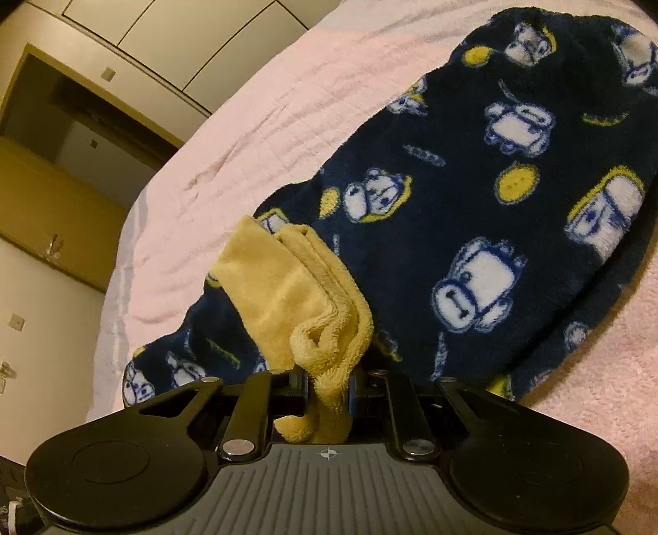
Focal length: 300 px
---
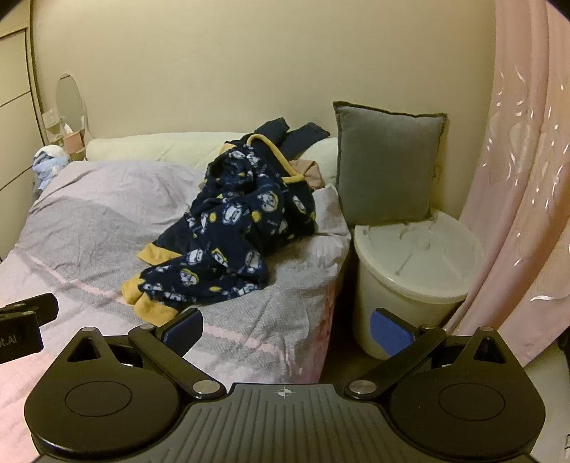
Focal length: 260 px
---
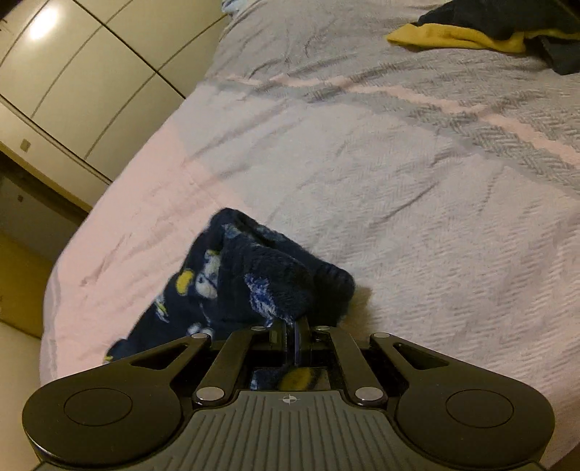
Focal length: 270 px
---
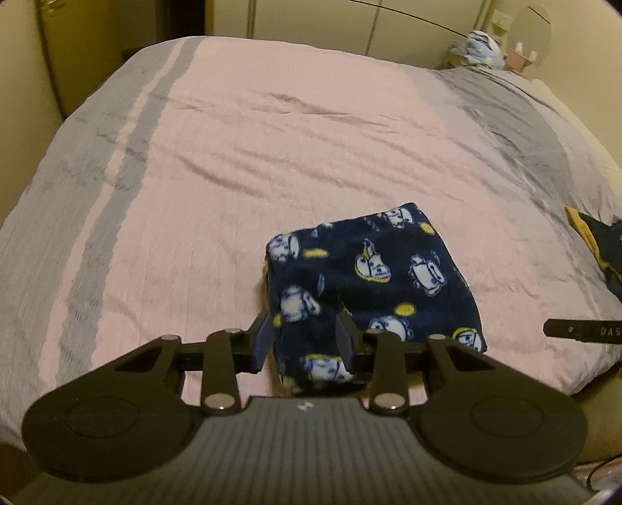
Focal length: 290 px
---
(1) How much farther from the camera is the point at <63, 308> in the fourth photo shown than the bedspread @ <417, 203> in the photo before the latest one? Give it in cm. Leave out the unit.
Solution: 13.5
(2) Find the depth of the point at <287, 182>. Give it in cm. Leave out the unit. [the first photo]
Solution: 38.9
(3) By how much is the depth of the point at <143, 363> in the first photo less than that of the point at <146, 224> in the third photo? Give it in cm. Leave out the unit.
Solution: 23.2
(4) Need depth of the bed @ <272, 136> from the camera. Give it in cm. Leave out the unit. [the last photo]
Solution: 64.7
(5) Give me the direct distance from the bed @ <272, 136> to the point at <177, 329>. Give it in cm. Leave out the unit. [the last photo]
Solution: 48.6
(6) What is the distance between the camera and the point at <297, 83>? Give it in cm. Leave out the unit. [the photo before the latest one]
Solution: 39.5
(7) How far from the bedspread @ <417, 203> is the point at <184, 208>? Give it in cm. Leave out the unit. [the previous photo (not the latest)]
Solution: 34.5
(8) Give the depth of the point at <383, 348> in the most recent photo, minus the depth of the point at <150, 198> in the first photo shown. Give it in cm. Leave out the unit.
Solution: -88.9
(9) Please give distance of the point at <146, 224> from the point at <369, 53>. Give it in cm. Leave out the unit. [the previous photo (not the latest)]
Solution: 51.2
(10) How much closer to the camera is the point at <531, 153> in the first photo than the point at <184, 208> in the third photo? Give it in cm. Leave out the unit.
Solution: 26.8
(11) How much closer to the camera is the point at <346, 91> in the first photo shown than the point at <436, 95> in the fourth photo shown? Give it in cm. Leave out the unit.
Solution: 57.1
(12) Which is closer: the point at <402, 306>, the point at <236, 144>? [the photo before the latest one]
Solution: point at <402, 306>
